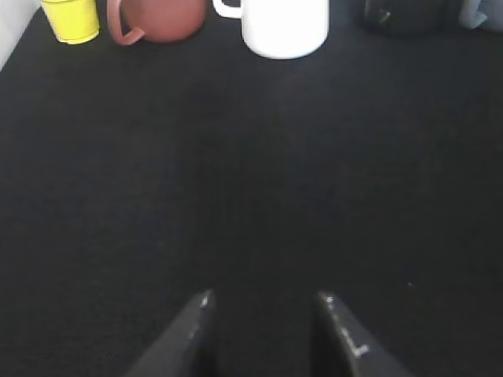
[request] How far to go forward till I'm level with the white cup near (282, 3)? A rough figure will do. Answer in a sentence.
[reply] The remaining forward travel before the fingers are even with the white cup near (282, 3) is 42 cm.
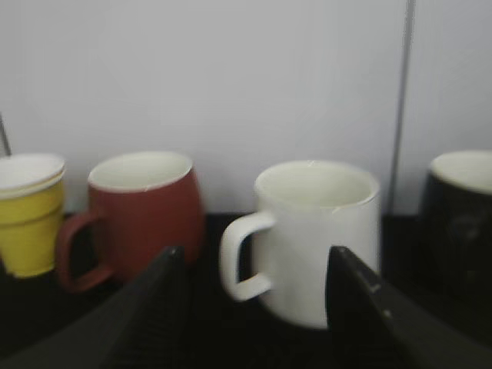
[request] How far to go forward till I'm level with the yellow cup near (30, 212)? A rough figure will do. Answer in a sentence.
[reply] The remaining forward travel before the fingers are even with the yellow cup near (30, 212) is 16 cm.
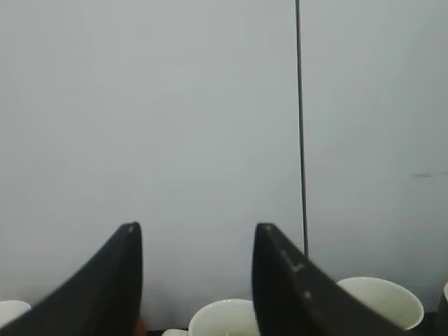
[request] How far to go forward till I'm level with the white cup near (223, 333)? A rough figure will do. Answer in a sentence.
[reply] The remaining forward travel before the fingers are even with the white cup near (223, 333) is 20 cm.
